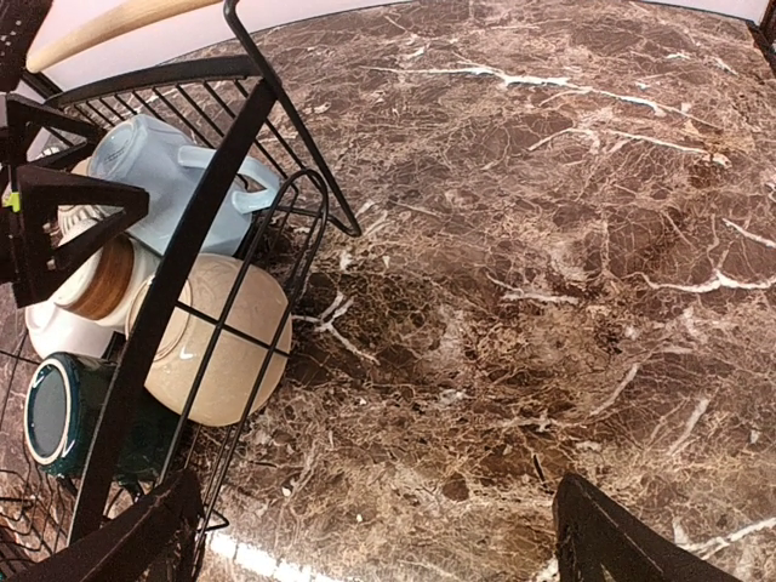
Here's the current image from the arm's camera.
If you read the photo like a line of Hebrew text, does the white bowl at (57, 330) come before or after the middle?
After.

In an unaltered print of this photo, which half, right or left, should you tell a friend to check for the part of the beige bowl at (238, 358)?
Left.

